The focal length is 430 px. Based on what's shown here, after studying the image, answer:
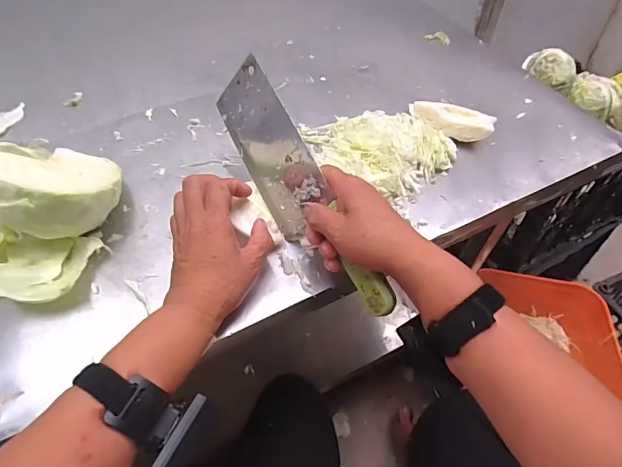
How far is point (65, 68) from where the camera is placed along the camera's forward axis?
26.12 inches

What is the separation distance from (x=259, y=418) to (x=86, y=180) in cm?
38.9

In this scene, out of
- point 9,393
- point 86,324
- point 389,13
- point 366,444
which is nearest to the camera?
point 9,393

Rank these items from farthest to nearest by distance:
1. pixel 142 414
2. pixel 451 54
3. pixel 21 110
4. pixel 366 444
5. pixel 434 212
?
pixel 366 444 → pixel 451 54 → pixel 21 110 → pixel 434 212 → pixel 142 414

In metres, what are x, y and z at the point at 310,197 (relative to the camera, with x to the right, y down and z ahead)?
(0.000, -0.035, 0.415)

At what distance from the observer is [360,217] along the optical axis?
13.76 inches

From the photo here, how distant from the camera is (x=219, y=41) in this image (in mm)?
726

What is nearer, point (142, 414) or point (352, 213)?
point (142, 414)

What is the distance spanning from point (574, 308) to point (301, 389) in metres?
0.682

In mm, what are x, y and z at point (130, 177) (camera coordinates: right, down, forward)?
(-215, -67, 510)

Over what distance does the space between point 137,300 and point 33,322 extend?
3.58 inches

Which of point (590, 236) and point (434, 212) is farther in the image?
point (590, 236)

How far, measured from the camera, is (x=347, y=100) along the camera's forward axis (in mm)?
615

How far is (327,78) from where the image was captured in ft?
2.109

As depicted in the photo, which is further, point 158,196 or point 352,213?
point 158,196

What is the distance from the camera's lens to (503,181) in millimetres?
519

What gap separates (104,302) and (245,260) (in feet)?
0.483

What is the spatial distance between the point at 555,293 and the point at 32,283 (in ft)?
3.243

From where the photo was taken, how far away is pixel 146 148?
54.3 centimetres

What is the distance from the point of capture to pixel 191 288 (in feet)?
1.164

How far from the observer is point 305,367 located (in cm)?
96.0

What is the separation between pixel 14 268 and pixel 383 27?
25.66 inches

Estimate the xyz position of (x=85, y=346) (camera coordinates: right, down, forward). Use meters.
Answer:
(-0.196, 0.098, 0.373)
